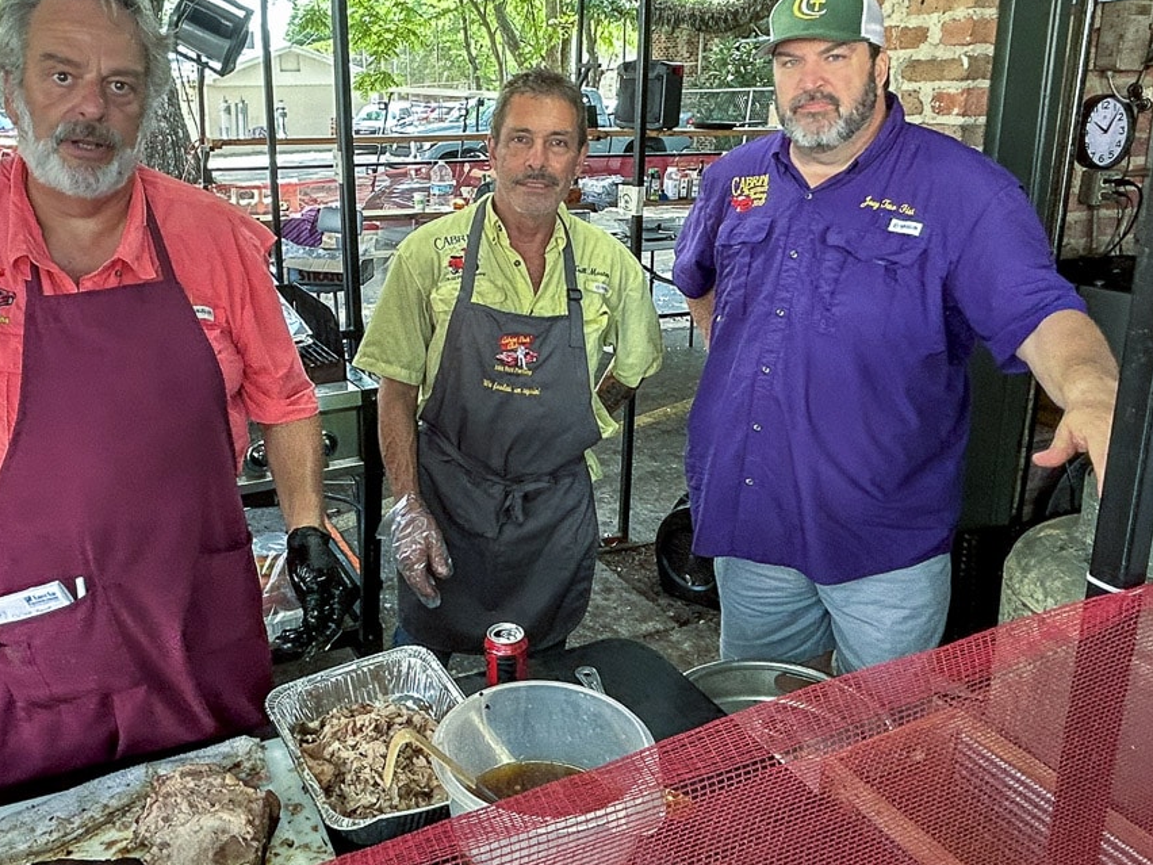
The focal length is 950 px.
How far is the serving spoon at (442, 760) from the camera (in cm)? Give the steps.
Opposite edges: (382, 780), (496, 796)
Physical size across the line of sight ≈ 14.0 cm
Apparent size = √((496 − 382)² + (796 − 780)²) = 115 px
Distance = focal length × physical size / apparent size = 950 × 14.0 / 115 = 115.7 cm
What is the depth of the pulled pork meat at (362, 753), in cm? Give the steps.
Opposite edges: (299, 751), (437, 724)
Physical size across the line of sight ≈ 18.6 cm
Apparent size = √((437 − 299)² + (751 − 724)²) = 141 px
Distance = focal length × physical size / apparent size = 950 × 18.6 / 141 = 125.3 cm
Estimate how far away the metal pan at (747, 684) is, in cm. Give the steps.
Opposite edges: (685, 672), (828, 677)
Physical size across the line of sight ≈ 31.8 cm
Apparent size = √((828 − 685)² + (677 − 672)²) = 143 px
Distance = focal length × physical size / apparent size = 950 × 31.8 / 143 = 211.3 cm
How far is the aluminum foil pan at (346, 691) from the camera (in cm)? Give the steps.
Opposite edges: (287, 755), (464, 696)
Physical size across the line of sight ≈ 27.7 cm
Apparent size = √((464 − 287)² + (755 − 696)²) = 187 px
Distance = focal length × physical size / apparent size = 950 × 27.7 / 187 = 140.7 cm
